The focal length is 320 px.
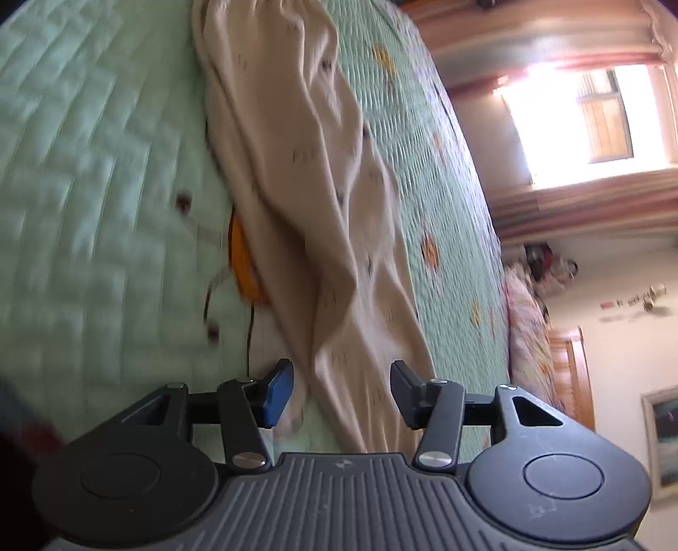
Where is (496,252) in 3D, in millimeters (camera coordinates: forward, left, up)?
(1567, -829, 225)

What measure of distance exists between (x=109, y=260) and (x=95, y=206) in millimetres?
22

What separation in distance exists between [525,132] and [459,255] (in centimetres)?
214.3

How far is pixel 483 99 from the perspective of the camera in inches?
72.47

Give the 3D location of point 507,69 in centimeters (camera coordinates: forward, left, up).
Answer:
(159.0, -116.0, 158.9)

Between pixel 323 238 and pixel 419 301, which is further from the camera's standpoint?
pixel 419 301

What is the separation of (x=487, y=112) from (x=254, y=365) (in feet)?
8.195

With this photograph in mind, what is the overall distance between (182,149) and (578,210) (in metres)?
2.844

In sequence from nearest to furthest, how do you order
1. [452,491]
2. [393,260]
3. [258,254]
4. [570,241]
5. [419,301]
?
[452,491] → [258,254] → [393,260] → [419,301] → [570,241]

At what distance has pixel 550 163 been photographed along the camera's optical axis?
6.670 ft

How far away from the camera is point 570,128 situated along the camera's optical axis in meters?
1.775

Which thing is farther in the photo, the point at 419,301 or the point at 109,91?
the point at 419,301

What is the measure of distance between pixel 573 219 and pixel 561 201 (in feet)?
0.648

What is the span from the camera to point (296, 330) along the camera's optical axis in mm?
171

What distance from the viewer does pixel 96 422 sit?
81 mm

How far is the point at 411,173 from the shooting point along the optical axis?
1.435 feet

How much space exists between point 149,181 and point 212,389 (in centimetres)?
9.5

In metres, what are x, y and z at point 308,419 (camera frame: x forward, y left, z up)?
(0.178, 0.021, -0.075)

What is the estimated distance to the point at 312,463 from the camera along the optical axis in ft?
0.201

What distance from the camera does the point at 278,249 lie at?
169mm

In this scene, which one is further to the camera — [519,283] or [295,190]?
[519,283]

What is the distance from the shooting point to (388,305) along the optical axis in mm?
262

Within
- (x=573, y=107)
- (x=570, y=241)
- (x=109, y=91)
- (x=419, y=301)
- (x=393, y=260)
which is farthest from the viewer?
(x=570, y=241)
